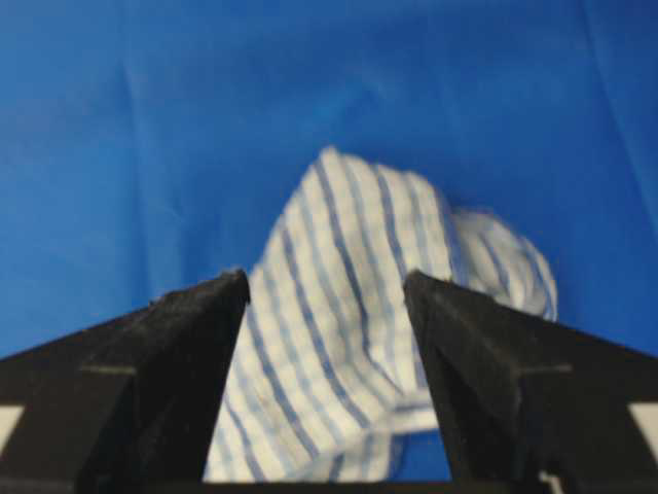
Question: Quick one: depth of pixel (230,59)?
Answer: It's roughly 16.2 in from the lens.

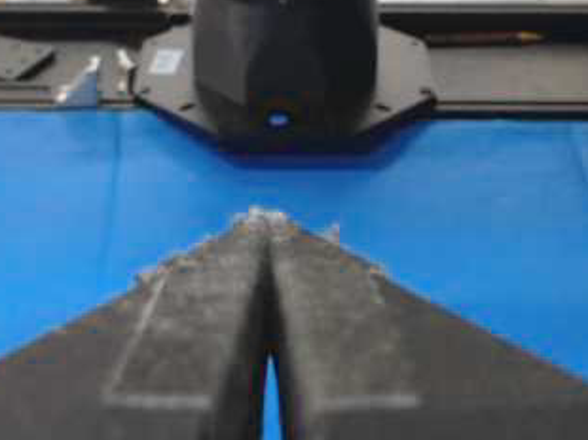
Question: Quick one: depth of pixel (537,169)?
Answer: It's roughly 29.4 in from the lens.

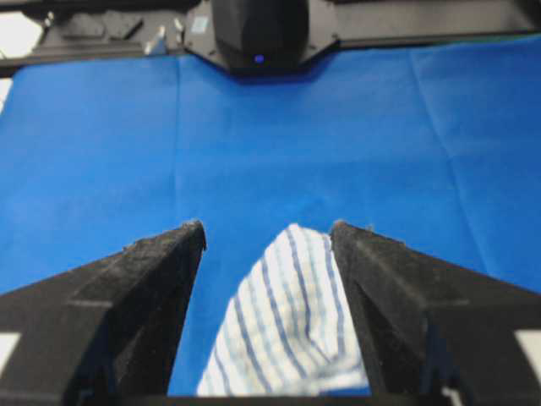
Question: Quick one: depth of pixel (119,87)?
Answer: It's roughly 26.1 in from the lens.

